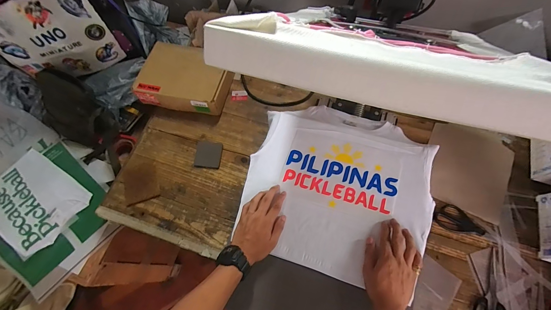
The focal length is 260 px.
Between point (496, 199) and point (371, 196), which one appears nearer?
point (371, 196)

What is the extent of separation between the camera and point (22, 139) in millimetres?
902

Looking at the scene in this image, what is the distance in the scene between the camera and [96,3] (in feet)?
2.469

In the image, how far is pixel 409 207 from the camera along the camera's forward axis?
56.8 centimetres

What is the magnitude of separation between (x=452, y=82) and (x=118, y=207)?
820mm

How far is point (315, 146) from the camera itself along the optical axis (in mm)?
640

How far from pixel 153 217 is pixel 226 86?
0.445 m

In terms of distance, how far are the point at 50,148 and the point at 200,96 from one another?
55.4cm

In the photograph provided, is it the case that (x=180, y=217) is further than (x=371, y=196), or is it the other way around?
(x=180, y=217)

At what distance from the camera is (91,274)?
0.767 metres

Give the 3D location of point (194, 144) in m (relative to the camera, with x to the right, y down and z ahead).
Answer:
(-0.249, -0.033, 0.809)

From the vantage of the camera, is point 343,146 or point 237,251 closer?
point 237,251

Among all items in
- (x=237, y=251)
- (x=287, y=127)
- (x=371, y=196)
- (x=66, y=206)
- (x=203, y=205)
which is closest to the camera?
(x=237, y=251)

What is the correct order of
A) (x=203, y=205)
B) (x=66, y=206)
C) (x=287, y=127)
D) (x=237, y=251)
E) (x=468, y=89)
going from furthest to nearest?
(x=66, y=206) > (x=203, y=205) > (x=287, y=127) > (x=237, y=251) > (x=468, y=89)

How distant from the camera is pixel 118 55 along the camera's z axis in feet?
2.897

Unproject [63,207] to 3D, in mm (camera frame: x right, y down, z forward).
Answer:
(-646, 160, 804)

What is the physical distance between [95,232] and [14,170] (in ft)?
1.112

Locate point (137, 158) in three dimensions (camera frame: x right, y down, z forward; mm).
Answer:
(-418, 9, 798)

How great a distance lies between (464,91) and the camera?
0.236m

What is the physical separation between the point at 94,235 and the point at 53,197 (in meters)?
0.172

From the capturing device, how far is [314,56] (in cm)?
26.1

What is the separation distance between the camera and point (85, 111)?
0.809m

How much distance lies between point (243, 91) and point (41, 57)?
23.23 inches
